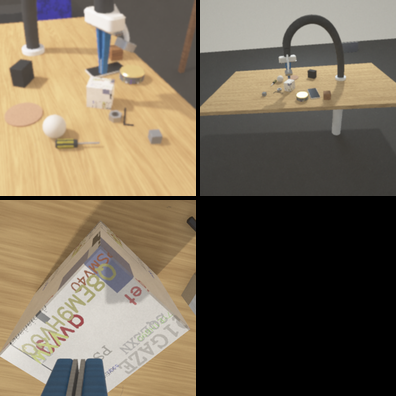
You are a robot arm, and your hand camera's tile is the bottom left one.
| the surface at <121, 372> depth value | 4.5 inches. |
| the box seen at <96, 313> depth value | 4.0 inches. |
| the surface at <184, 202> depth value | 5.7 inches. |
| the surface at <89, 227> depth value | 6.0 inches. |
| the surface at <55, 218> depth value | 5.9 inches. |
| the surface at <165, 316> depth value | 4.0 inches. |
